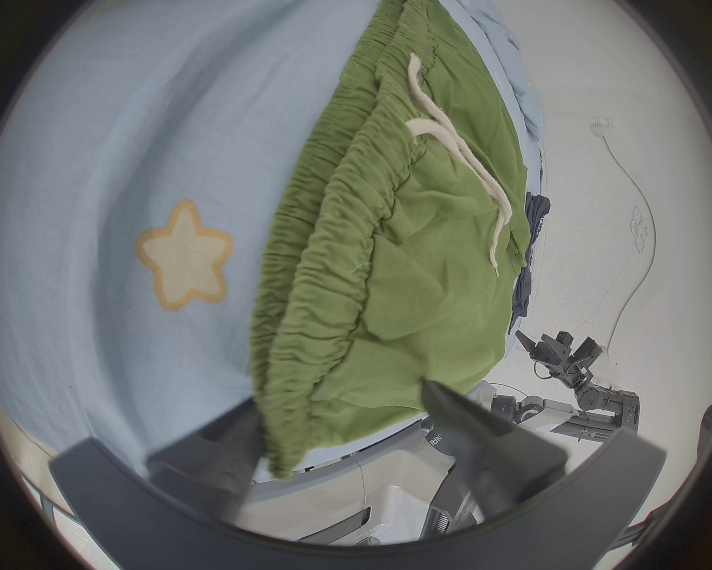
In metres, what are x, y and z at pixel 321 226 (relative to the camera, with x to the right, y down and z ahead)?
(-0.012, -0.021, 0.065)

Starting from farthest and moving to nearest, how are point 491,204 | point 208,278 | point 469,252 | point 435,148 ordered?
point 469,252 > point 491,204 > point 435,148 > point 208,278

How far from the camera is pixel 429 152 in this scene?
8.1 cm

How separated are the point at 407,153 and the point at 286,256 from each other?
0.07 metres

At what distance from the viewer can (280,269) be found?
2.79 inches

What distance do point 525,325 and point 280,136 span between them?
1.06m

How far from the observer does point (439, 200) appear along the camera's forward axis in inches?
3.70

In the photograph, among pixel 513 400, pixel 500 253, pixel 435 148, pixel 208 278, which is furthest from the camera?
pixel 513 400

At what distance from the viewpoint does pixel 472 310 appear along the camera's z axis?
17.7 centimetres

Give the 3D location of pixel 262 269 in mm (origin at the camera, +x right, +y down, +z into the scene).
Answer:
(-36, -6, 70)

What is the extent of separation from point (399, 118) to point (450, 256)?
0.339 feet

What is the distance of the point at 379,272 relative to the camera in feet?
0.28

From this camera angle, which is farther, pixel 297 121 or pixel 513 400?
pixel 513 400

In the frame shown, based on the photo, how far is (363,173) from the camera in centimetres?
6.5

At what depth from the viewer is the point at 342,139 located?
0.07 meters

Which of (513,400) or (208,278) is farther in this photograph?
(513,400)

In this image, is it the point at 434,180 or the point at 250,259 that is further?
the point at 434,180

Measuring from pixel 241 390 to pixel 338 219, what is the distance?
84 millimetres

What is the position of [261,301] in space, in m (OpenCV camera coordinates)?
(-0.037, 0.006, 0.070)

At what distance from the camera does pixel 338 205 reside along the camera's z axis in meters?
0.06

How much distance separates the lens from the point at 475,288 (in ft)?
0.59

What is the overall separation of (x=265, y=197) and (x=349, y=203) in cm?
3.3

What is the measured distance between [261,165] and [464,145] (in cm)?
13.5
